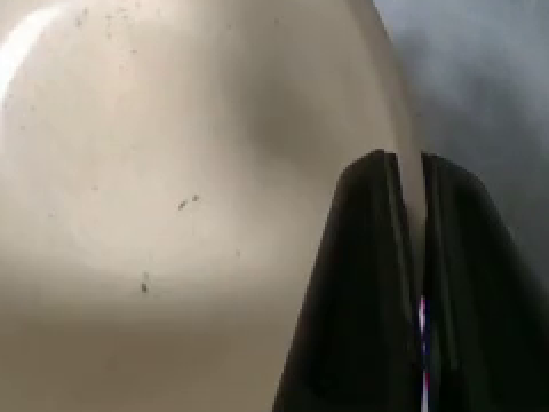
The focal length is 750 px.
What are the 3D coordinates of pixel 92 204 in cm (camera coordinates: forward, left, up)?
(19.8, 4.6, 0.0)

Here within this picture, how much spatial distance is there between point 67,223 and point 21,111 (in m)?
0.031

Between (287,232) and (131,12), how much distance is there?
65 millimetres

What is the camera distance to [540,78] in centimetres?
64.2

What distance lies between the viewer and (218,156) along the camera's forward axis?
0.603ft

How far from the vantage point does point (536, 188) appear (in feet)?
2.123

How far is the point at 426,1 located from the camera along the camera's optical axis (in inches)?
26.59

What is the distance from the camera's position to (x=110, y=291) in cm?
19.6

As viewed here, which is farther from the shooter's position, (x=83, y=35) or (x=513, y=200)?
(x=513, y=200)

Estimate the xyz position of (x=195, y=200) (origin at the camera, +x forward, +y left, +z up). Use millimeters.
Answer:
(188, 19, 1)

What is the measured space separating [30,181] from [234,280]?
6.0cm

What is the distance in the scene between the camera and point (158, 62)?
186 millimetres

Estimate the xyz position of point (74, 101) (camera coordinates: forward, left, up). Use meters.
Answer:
(0.195, 0.050, 0.026)

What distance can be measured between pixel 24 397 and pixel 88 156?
0.060 metres

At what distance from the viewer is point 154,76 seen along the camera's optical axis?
18.7 centimetres

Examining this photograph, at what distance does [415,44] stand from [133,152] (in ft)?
1.750

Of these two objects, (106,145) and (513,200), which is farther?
(513,200)

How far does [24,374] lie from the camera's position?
0.189 meters

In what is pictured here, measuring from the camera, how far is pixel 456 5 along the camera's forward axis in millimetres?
666

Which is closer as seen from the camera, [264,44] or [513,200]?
[264,44]

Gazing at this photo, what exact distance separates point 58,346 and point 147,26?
8.2 centimetres
